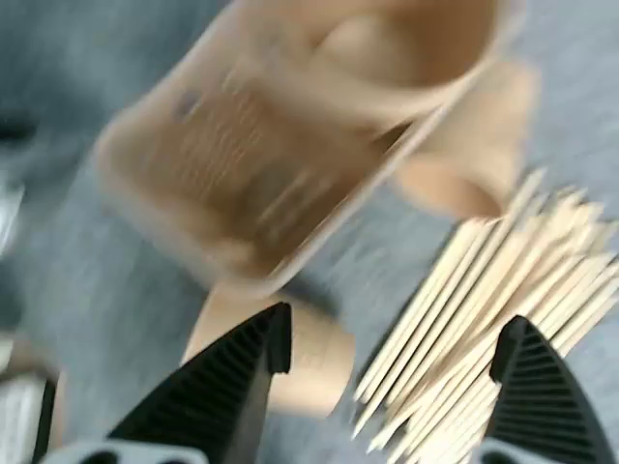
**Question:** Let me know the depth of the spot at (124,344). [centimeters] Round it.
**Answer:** 29 cm

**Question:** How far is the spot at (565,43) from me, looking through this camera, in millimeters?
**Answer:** 314 mm

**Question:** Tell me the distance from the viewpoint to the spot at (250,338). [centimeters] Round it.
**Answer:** 11 cm

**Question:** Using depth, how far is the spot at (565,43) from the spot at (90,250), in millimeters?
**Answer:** 358 mm

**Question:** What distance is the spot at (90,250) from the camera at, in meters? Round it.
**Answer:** 0.28 m

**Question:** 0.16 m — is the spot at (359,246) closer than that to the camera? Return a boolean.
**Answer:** false

